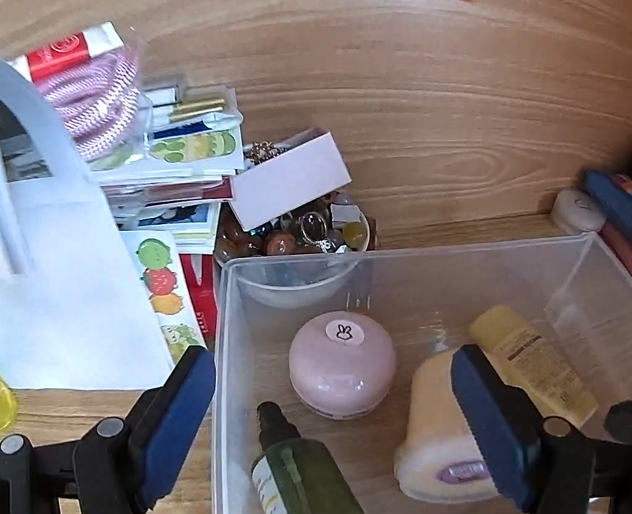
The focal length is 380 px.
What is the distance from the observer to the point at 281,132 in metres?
0.267

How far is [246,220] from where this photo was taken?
0.221 metres

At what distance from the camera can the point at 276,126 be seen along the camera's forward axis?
0.863 ft

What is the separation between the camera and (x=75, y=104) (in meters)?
0.144

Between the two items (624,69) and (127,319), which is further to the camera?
(624,69)

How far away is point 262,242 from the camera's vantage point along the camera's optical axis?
233 millimetres

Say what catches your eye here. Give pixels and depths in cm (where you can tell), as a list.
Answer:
- green spray bottle (307, 493): 13.7 cm
- cream jar (435, 420)
- round pink case (341, 363): 19.3 cm

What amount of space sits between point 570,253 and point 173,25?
31.6 cm

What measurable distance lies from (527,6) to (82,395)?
444 millimetres

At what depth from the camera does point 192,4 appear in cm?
19.3

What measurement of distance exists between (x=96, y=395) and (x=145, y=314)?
0.087 m

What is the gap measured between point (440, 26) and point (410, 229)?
0.610 feet

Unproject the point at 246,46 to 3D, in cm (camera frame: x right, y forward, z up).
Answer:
(-4.7, 22.1, 13.9)

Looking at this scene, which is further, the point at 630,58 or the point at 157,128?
the point at 630,58

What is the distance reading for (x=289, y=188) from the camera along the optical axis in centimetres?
21.7

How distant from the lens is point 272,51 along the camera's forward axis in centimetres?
22.7

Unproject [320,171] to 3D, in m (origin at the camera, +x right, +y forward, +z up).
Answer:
(0.002, 0.214, 0.049)
